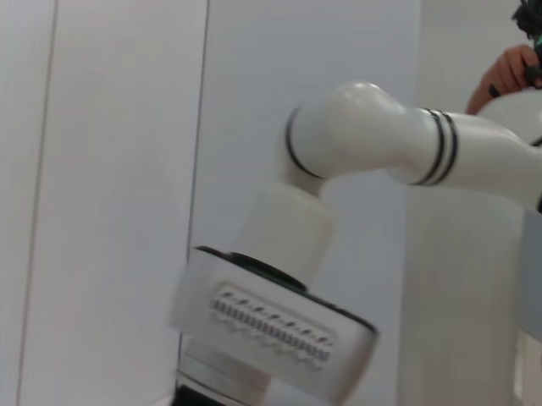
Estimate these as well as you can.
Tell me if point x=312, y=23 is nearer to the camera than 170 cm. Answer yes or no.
yes

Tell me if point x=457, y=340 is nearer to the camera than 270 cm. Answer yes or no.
yes

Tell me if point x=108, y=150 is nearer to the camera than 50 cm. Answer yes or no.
no

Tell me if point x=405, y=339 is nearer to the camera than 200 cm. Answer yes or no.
yes

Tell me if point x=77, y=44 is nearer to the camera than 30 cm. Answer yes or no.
no

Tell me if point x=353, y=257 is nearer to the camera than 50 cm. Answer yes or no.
no

